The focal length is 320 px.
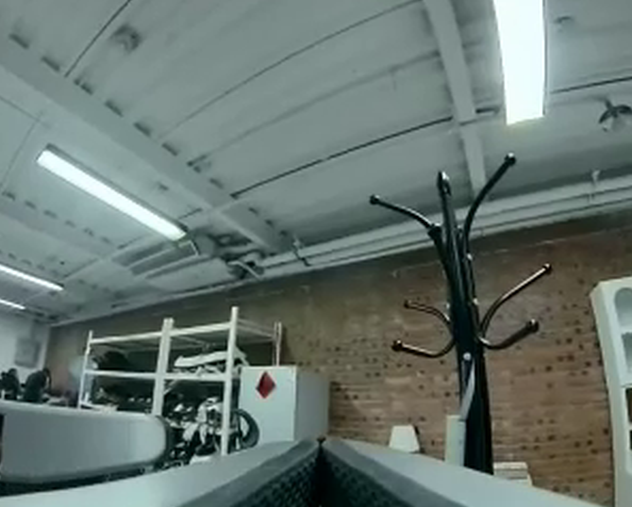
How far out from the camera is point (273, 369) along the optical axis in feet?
7.301

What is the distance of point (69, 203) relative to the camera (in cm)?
274.1

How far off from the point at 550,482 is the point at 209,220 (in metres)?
3.498

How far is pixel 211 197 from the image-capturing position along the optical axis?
8.322ft

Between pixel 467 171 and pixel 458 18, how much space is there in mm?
1205

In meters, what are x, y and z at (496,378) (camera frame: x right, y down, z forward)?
(1.287, 0.867, 1.993)

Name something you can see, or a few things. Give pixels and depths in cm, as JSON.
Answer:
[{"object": "coat stand", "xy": [467, 322], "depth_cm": 52.7}]

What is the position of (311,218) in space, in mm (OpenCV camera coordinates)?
(-39, -327, 2977)

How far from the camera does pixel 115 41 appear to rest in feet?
4.633

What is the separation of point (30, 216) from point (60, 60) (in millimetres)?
2174

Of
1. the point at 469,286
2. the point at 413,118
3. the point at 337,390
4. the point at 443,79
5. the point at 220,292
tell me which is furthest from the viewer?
the point at 220,292

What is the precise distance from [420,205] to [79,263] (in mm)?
4512

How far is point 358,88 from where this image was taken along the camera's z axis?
1730mm

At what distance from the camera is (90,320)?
220.69 inches

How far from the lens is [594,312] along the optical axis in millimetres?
1744

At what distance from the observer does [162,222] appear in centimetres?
234.6

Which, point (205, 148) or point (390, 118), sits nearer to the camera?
point (390, 118)

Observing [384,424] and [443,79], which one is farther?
[384,424]
